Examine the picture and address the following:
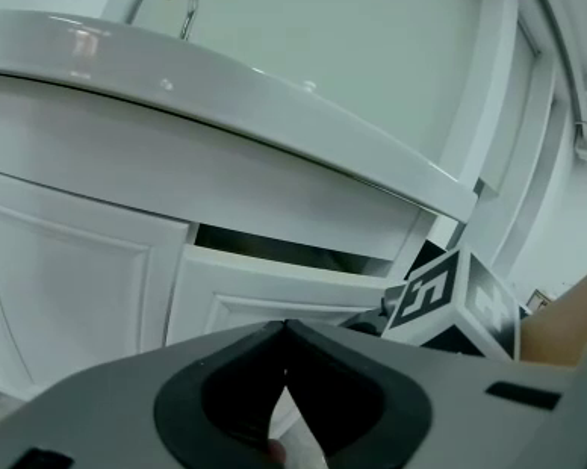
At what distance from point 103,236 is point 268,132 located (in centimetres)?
18.4

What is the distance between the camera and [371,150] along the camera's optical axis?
19.4 centimetres

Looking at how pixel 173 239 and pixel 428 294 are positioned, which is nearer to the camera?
pixel 428 294

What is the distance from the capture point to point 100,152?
0.488 ft

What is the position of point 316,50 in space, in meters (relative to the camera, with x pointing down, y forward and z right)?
(-0.648, 0.663, 0.090)

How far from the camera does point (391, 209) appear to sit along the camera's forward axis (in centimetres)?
28.2

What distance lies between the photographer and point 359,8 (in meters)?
0.625

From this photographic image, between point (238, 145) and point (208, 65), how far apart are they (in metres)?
0.075

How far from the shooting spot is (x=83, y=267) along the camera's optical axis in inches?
7.25

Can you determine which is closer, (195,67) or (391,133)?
(195,67)

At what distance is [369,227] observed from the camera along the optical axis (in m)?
0.284

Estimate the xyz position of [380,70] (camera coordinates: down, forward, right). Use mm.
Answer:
(-661, 768, 363)

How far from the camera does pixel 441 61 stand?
2.730 ft

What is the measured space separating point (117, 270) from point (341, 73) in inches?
35.65

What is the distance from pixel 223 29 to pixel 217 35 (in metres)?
0.029

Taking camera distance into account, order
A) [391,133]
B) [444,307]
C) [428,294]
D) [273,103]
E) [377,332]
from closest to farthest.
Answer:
[444,307], [428,294], [273,103], [377,332], [391,133]

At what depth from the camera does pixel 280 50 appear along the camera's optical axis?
62.8 centimetres
